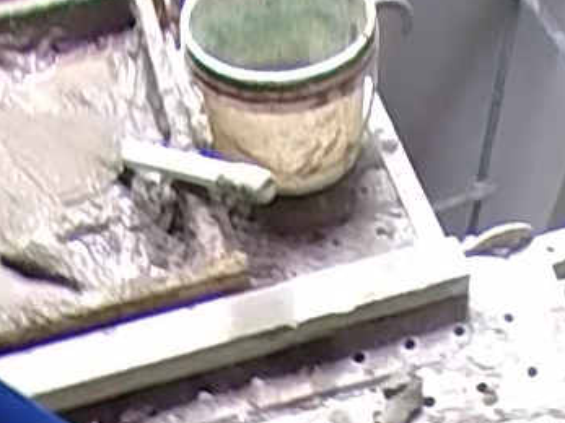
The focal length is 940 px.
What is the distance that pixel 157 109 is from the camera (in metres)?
1.026

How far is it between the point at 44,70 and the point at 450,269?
553mm

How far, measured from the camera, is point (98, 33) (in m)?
1.128

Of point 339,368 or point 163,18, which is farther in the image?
point 163,18

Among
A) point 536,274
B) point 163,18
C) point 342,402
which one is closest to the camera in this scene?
point 342,402

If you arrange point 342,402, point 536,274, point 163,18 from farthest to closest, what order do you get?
1. point 163,18
2. point 536,274
3. point 342,402

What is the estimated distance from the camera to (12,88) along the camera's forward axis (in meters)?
1.121

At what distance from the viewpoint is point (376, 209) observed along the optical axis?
105.7 cm

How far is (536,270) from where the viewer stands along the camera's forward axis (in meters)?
0.972

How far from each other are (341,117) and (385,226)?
0.144 m

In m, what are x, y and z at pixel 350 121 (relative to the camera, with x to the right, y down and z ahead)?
(0.072, -0.095, 0.998)

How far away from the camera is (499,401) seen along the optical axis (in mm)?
863

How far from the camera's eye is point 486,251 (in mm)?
1031

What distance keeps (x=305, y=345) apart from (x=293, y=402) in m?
0.059

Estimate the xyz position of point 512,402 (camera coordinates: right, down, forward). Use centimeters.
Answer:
(21.1, 17.6, 86.0)

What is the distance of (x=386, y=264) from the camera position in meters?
0.880

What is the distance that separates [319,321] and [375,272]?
0.248ft

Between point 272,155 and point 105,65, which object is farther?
point 105,65

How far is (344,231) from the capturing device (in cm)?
103.2

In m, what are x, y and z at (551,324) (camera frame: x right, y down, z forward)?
(0.258, 0.109, 0.900)

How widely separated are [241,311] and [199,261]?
6.1 centimetres

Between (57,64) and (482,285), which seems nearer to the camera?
(482,285)

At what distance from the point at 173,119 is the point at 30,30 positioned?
260 millimetres
